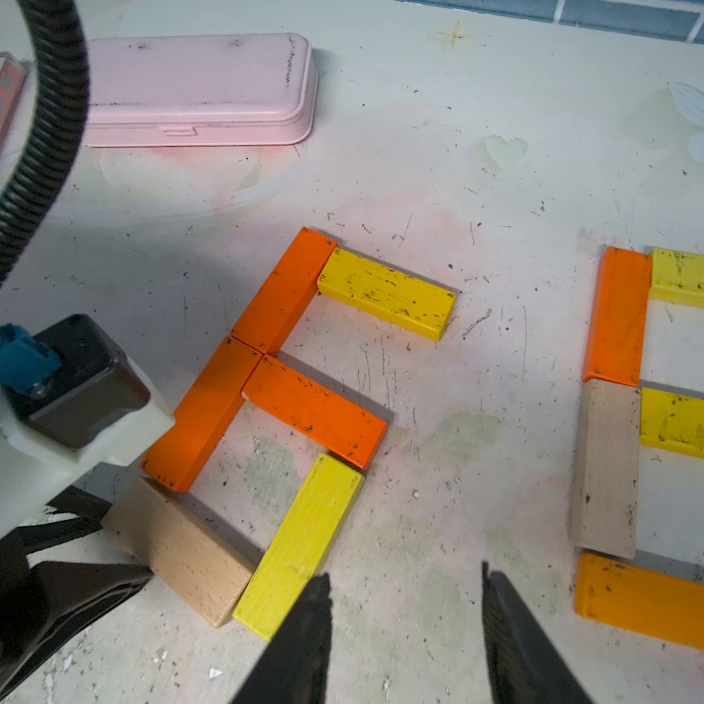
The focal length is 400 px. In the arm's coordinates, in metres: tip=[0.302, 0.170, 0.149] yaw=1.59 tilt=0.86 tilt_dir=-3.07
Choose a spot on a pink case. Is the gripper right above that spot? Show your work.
Pink case: at (194, 91)
Going straight down, the gripper lands at: (414, 563)
Offset right in the picture ≈ -0.170 m
Offset up in the picture ≈ 0.315 m
Picture right, in the arm's axes = (cos(yaw), sin(yaw)) = (cos(1.59), sin(1.59)) = (-0.019, 1.000)
Picture up, in the arm's axes = (-sin(yaw), cos(yaw)) = (-1.000, -0.019)
Move = offset right × picture right + offset up × picture up = -0.170 × (-0.019, 1.000) + 0.315 × (-1.000, -0.019) = (-0.312, -0.176) m
New position = tip + move = (0.302, 0.170) + (-0.312, -0.176) = (-0.010, -0.006) m
Distance to move = √((-0.312)² + (-0.176)²) = 0.358 m
Lined up (within 0.02 m)? 0.358 ≥ 0.02, so no
